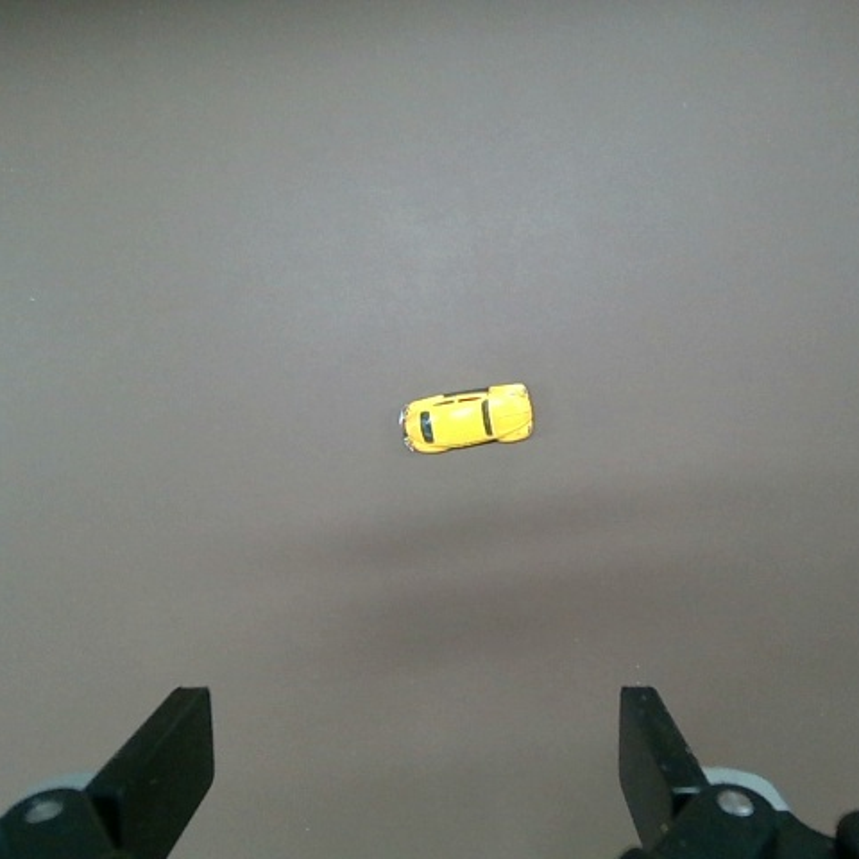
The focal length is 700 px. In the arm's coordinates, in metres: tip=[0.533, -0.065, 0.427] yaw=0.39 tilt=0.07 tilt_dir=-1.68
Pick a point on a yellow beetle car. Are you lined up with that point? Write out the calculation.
Yellow beetle car: pixel (466, 419)
Where the gripper would land: (466, 438)
Error right in the picture ≈ 0.000 m
Error up in the picture ≈ 0.015 m
Picture right, in the arm's axes = (cos(yaw), sin(yaw)) = (cos(0.39), sin(0.39)) = (0.925, 0.380)
Picture up, in the arm's axes = (-sin(yaw), cos(yaw)) = (-0.380, 0.925)
Move = error right · picture right + error up · picture up = 0.000 · (0.925, 0.380) + 0.015 · (-0.380, 0.925) = (-0.006, 0.014) m
Target = tip + move = (0.533, -0.065) + (-0.006, 0.014) = (0.527, -0.051) m
Distance to move = √((-0.006)² + 0.014²) = 0.015 m
Lined up (within 0.02 m)? 0.015 < 0.02, so yes
